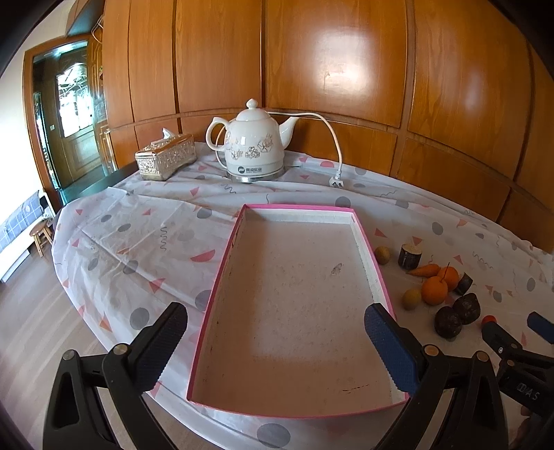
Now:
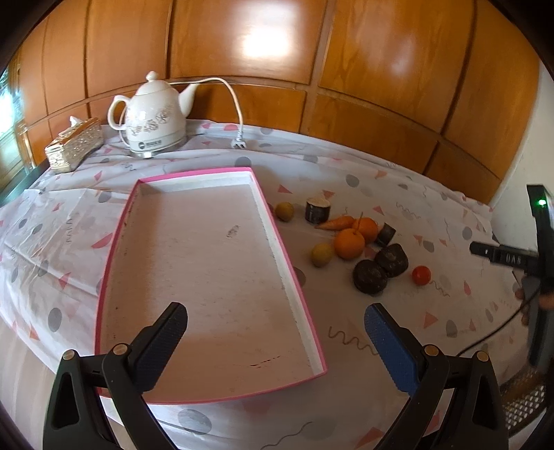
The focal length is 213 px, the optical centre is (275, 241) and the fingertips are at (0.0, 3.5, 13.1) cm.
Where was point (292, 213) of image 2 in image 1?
[389, 258]
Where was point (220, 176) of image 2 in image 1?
[324, 213]
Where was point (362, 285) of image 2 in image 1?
[441, 329]
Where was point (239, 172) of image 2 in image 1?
[342, 212]
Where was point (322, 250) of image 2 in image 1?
[413, 295]
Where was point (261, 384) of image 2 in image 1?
[347, 408]
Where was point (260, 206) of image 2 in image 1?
[362, 247]
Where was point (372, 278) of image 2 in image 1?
[450, 324]
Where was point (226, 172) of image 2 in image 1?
[330, 210]
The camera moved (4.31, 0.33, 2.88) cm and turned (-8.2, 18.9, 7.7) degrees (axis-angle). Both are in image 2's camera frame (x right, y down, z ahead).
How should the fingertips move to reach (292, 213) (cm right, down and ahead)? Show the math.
Same point in image 1: (389, 258)
Lens distortion: too large to triangulate
Estimated depth ≈ 29.5 cm
Right of the camera = (x - centre x) · depth / focal length = (292 - 275) · 29.5 / 213 = 2.4 cm
Down from the camera = (y - centre y) · depth / focal length = (213 - 241) · 29.5 / 213 = -3.9 cm
Offset = (right, down, depth) - fingertips = (2.4, -3.9, 29.5) - (0.0, 3.5, 13.1) = (2.4, -7.4, 16.4) cm
Between the fingers? no
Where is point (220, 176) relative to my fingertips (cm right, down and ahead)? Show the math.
Same point in image 1: (324, 213)
Lens distortion: too large to triangulate
Estimated depth ≈ 31.8 cm
Right of the camera ≈ -8.7 cm
Down from the camera ≈ -10.2 cm
Offset = (right, down, depth) - fingertips = (-8.7, -10.2, 31.8) - (0.0, 3.5, 13.1) = (-8.7, -13.7, 18.7) cm
Between the fingers? no
